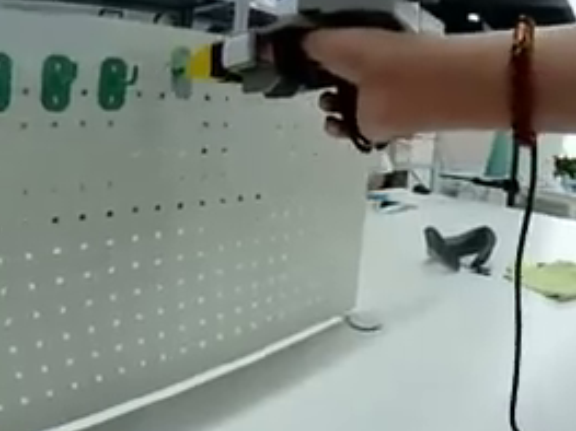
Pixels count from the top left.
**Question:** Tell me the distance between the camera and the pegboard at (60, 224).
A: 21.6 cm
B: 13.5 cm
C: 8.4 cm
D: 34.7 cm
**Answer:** D

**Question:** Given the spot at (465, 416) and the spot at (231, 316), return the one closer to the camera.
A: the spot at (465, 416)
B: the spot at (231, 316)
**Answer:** A

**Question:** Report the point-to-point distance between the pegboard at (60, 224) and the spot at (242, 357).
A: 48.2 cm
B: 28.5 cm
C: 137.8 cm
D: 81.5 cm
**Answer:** B

